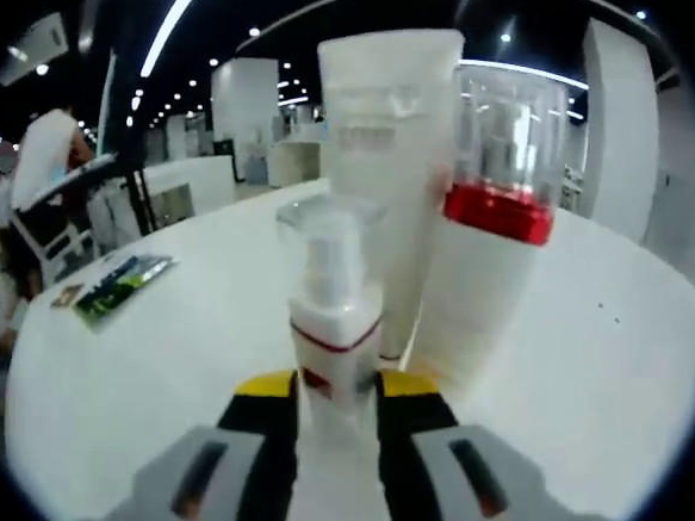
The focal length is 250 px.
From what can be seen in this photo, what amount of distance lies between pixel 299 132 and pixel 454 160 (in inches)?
135.94

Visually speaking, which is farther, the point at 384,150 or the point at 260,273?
the point at 260,273

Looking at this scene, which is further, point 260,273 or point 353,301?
point 260,273

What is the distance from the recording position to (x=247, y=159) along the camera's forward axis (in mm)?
3848

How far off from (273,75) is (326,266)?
16.731 ft

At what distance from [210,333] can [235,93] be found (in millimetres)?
4593

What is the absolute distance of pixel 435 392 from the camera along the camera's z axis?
0.276 ft

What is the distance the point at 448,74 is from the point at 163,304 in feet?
0.953

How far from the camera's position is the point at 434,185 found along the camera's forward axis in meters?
0.080

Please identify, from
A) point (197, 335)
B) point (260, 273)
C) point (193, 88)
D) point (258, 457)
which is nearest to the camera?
point (258, 457)

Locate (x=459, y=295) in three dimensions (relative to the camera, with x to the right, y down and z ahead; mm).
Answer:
(36, 11, 74)

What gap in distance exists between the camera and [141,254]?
0.995ft

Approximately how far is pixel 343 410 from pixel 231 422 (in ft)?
0.164

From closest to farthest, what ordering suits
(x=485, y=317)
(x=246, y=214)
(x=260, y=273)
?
(x=485, y=317) → (x=260, y=273) → (x=246, y=214)

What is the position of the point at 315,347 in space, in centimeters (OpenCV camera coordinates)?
(-1.1, 3.0, 8.1)

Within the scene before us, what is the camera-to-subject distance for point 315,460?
10.1 centimetres

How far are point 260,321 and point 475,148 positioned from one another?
0.195m

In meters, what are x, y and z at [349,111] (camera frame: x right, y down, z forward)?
(0.001, -0.057, 0.083)

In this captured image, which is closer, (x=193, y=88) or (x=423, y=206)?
(x=423, y=206)

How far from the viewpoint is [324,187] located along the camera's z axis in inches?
23.97

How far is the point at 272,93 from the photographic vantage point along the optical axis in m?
3.712

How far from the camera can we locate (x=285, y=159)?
328.7 cm

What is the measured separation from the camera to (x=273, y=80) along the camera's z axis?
11.864 ft
